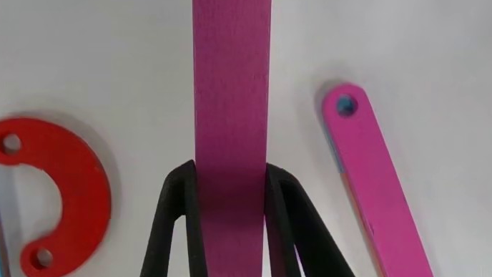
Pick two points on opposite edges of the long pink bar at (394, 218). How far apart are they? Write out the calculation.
Real size ≈ 2.0 cm
Endpoints: (365, 230), (410, 213)
Apparent size = √((410 - 365)² + (230 - 213)²) = 48 px
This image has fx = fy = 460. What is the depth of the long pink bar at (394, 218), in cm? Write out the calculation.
Depth = focal length · real size / apparent size = 460 · 2.0 / 48 = 19.2 cm
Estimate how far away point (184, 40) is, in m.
0.199
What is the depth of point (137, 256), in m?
0.209
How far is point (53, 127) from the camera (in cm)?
19.4
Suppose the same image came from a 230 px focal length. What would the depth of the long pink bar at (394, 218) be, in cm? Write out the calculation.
Depth = focal length · real size / apparent size = 230 · 2.0 / 48 = 9.6 cm
